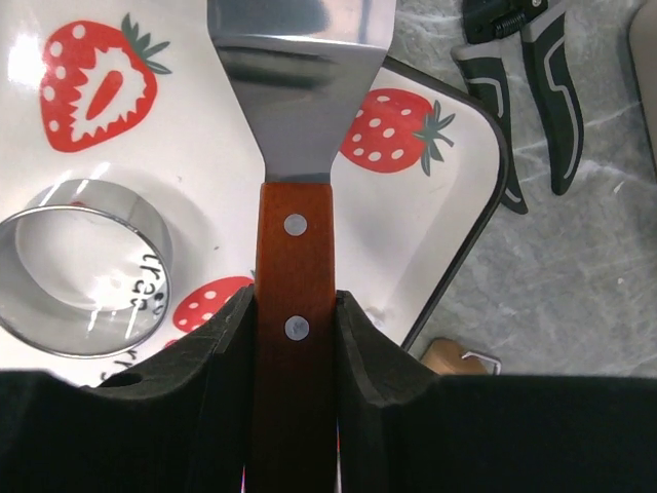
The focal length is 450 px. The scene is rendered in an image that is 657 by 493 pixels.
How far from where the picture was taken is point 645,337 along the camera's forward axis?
0.354 metres

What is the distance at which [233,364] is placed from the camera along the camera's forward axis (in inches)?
3.70

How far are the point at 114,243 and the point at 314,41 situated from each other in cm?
16.5

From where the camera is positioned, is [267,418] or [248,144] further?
[248,144]

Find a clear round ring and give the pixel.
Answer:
(75,269)

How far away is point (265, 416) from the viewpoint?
111mm

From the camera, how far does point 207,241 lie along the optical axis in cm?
23.6

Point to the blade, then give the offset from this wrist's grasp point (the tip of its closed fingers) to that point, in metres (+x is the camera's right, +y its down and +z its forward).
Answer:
(301, 92), offset (0.004, -0.060, -0.027)

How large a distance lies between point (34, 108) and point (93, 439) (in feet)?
0.645

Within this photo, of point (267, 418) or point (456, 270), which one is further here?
point (456, 270)

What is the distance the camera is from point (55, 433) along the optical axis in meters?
0.036

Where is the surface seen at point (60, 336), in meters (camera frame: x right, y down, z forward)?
(-0.138, 0.046, 0.222)

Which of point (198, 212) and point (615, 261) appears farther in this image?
point (615, 261)

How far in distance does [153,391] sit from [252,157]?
6.70 inches

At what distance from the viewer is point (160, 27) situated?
0.604ft

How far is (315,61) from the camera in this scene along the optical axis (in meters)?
0.114

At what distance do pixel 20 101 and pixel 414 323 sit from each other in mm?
235

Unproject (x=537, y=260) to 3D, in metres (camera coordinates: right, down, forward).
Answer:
(0.136, 0.009, 0.294)

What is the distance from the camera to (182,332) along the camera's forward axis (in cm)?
26.1
